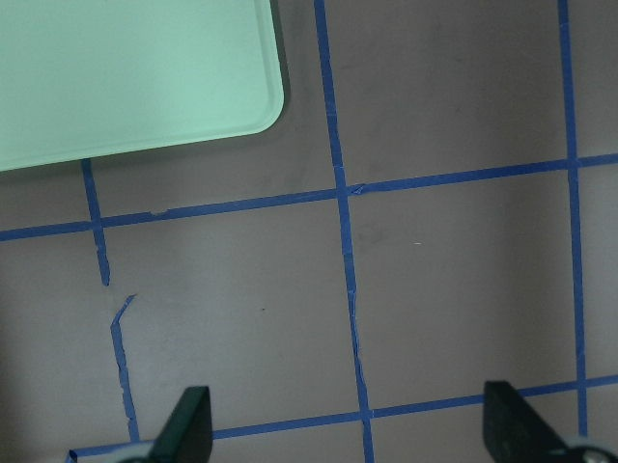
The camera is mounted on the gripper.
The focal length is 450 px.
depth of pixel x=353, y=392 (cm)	47.4
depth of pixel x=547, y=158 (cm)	45.1
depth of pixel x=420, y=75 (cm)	43.5
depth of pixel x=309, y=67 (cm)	43.0
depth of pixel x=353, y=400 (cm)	47.6
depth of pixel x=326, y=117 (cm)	43.7
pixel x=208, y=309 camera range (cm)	45.7
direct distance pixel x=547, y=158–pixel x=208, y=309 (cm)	37.5
